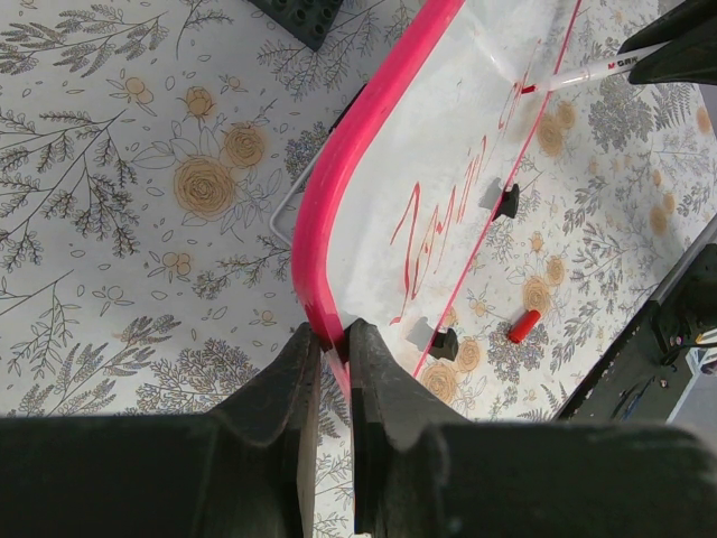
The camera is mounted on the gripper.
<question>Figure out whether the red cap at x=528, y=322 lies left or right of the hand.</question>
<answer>right</answer>
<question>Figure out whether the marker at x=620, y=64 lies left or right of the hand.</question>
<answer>right</answer>
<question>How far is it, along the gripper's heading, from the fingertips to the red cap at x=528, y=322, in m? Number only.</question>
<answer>0.17</answer>
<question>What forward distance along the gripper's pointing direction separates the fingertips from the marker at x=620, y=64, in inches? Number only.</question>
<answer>7</answer>
